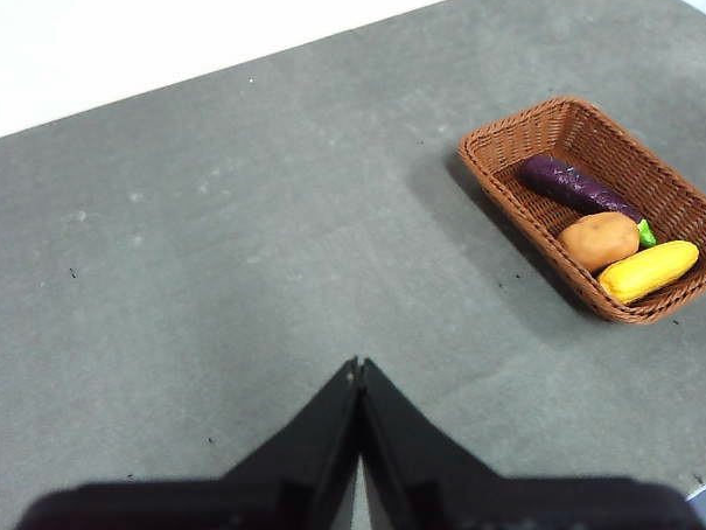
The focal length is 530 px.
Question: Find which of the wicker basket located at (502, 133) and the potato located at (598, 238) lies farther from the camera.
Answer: The wicker basket is farther.

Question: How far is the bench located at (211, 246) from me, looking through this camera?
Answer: Maybe 61.7 cm.

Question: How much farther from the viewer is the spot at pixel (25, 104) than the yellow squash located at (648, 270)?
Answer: The spot at pixel (25, 104) sits 18.9 cm further back.

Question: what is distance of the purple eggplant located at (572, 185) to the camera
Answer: Roughly 60.6 cm.

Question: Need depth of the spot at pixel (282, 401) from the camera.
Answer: Close to 50.9 cm.

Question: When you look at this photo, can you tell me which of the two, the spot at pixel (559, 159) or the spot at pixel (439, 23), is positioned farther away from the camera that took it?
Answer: The spot at pixel (439, 23), it's more distant.

